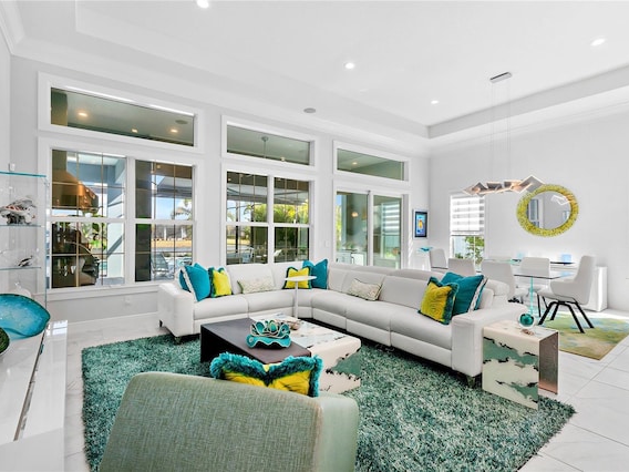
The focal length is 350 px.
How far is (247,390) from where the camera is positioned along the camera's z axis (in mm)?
1113

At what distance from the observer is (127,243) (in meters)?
4.78

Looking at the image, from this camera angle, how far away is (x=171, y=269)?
518 cm

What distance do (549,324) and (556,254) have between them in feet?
7.11

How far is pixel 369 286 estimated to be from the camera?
4.37 meters

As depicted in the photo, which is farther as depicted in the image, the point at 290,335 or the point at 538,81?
the point at 538,81

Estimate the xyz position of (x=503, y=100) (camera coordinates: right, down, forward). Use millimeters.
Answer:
(3232, -2324, 6056)

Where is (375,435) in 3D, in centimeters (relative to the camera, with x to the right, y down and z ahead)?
(37, 119, 211)

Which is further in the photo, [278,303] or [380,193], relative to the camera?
[380,193]

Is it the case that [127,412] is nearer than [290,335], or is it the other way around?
[127,412]

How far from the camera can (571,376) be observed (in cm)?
307

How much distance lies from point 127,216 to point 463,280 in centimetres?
422

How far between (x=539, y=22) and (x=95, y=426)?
17.9ft

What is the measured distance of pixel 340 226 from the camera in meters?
7.10

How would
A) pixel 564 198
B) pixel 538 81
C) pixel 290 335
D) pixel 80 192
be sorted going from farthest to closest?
1. pixel 564 198
2. pixel 538 81
3. pixel 80 192
4. pixel 290 335

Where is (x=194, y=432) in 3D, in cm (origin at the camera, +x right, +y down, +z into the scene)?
(-36, 59, 106)

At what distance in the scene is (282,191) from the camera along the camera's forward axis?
6294 millimetres

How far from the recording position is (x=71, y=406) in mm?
2455

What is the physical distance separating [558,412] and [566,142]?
5573mm

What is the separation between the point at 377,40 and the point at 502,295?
10.5ft

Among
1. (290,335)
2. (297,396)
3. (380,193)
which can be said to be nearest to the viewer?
(297,396)

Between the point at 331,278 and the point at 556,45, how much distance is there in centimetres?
407

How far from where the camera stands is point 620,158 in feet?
18.6
